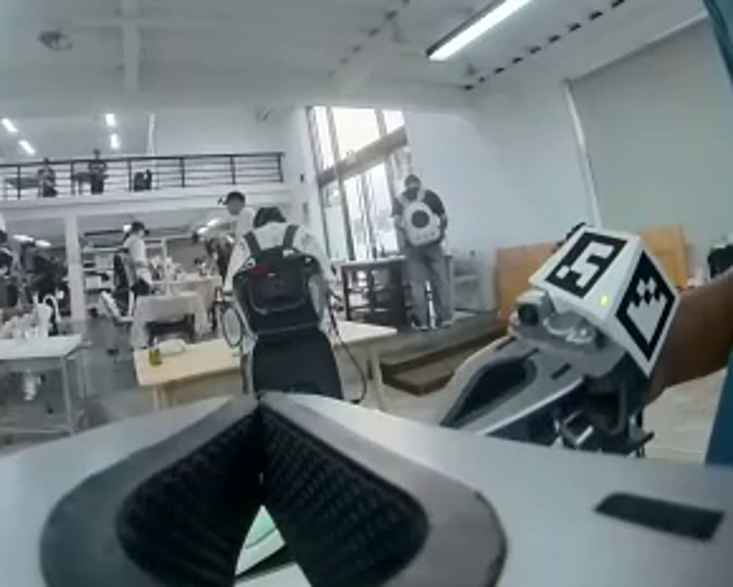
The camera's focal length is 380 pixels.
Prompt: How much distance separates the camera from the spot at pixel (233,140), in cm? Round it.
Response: Around 438 cm.

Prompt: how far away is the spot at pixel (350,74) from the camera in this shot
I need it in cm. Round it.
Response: It's about 298 cm away.

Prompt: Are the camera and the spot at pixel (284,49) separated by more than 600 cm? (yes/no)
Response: No

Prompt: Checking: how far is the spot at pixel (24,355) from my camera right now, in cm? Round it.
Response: I'd estimate 177 cm.

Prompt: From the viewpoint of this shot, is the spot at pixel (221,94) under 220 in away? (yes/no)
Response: Yes

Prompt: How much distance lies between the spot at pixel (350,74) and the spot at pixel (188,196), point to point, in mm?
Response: About 2530 mm.

